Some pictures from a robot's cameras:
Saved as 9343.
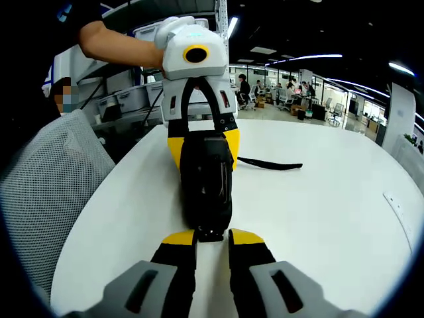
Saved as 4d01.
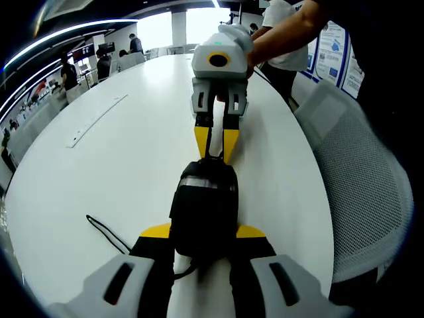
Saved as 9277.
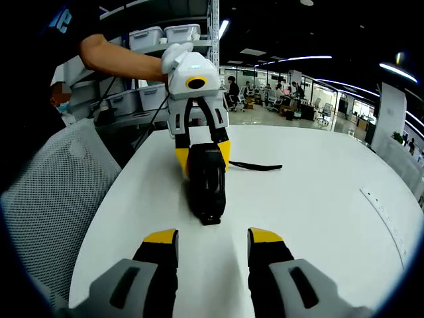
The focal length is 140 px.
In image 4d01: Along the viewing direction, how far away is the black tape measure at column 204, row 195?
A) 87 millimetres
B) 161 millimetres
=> A
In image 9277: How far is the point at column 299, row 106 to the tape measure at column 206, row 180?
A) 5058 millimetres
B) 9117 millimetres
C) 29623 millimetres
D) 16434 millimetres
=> A
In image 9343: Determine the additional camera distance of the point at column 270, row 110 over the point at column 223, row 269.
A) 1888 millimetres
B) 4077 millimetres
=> B
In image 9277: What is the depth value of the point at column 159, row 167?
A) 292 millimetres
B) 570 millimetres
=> A
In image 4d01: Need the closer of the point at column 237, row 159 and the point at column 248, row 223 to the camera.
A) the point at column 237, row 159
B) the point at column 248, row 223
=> B
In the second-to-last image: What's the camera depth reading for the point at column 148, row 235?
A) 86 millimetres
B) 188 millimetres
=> A
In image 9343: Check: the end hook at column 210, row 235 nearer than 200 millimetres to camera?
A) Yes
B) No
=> A
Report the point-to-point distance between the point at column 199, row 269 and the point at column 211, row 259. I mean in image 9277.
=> 19 millimetres.
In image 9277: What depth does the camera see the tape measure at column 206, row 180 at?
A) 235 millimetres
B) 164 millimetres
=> B
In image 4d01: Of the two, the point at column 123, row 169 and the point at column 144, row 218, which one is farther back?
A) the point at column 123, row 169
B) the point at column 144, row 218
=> A
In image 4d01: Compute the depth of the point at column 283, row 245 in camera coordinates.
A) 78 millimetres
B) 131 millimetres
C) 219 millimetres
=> B
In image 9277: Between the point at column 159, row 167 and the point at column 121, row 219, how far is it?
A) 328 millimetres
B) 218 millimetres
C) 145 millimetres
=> C
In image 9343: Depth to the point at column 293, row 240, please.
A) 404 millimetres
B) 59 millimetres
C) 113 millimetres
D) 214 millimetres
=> C
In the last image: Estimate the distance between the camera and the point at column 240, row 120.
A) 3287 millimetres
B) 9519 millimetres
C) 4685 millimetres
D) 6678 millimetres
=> A
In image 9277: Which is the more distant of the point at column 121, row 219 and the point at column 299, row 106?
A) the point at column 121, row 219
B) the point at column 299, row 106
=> B
